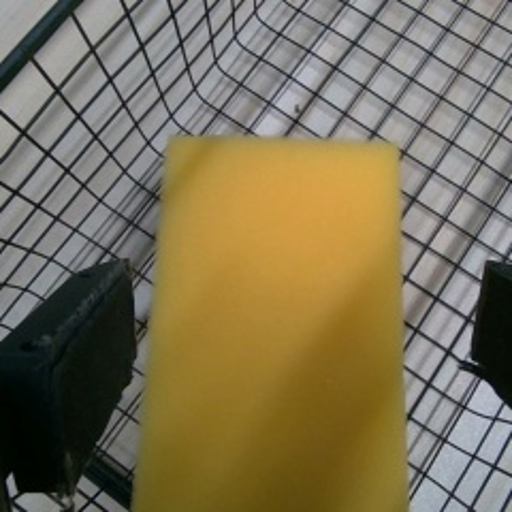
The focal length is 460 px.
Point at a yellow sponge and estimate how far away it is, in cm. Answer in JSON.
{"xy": [276, 419], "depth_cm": 11.8}
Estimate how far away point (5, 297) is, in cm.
15.8
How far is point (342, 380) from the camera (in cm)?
12.1
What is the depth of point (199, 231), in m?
0.130
